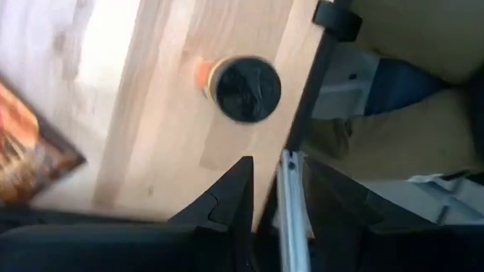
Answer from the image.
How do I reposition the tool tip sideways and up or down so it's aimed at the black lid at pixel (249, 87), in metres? Go 0.011 m left and 0.018 m up.
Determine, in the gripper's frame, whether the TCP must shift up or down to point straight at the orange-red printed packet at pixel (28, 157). Move the gripper down.
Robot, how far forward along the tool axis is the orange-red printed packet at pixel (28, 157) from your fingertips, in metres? The orange-red printed packet at pixel (28, 157): 0.120 m.
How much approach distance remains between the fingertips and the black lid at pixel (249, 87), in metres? Around 0.073 m forward.
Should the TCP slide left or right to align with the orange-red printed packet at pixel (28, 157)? Going by the photo, left.
